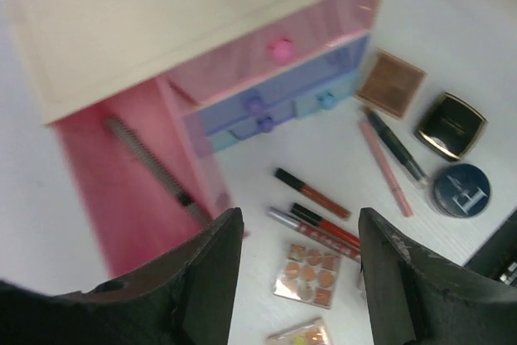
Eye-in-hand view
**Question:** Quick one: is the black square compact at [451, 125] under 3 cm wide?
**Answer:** Nope.

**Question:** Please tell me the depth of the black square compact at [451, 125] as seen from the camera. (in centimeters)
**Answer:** 42.4 cm.

